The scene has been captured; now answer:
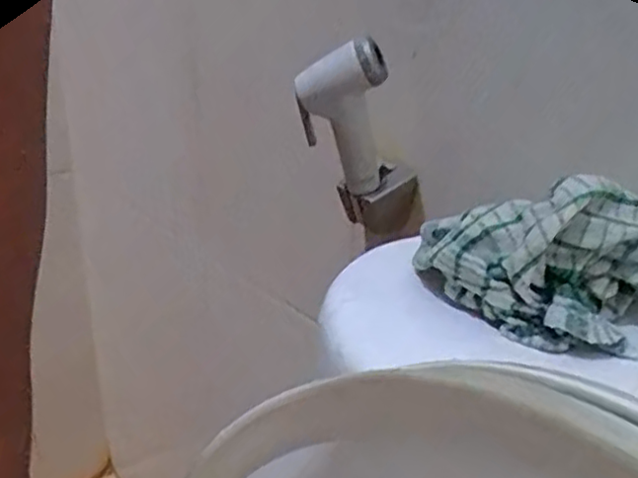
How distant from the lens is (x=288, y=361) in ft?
2.294

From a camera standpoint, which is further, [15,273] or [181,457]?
[181,457]

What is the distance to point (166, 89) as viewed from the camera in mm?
772

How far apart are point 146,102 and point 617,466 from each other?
748 mm

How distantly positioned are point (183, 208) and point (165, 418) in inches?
20.08

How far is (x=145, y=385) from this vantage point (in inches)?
46.80

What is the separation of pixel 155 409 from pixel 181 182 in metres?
0.544

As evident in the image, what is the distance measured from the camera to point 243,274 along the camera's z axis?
750mm

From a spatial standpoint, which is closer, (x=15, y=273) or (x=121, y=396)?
(x=15, y=273)

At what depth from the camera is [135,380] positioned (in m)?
1.201

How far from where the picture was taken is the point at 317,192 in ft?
1.791

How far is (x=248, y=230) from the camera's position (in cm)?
71.5

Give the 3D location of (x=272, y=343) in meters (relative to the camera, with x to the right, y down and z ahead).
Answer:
(-0.049, 0.109, 0.713)

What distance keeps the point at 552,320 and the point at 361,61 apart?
0.217 metres

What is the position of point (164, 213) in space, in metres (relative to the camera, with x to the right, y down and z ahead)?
(-0.190, -0.031, 0.836)

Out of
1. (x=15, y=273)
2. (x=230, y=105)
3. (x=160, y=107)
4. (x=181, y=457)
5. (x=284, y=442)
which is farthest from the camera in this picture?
(x=181, y=457)

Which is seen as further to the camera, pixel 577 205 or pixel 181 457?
pixel 181 457

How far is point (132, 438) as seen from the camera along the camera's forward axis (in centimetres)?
121.4

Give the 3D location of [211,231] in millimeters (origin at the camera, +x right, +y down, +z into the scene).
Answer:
(-122, -8, 774)

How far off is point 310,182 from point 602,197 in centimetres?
31.1

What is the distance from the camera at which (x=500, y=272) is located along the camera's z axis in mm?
280

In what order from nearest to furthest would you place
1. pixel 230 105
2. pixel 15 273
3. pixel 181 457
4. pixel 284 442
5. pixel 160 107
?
pixel 284 442
pixel 15 273
pixel 230 105
pixel 160 107
pixel 181 457

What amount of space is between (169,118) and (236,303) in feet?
0.744
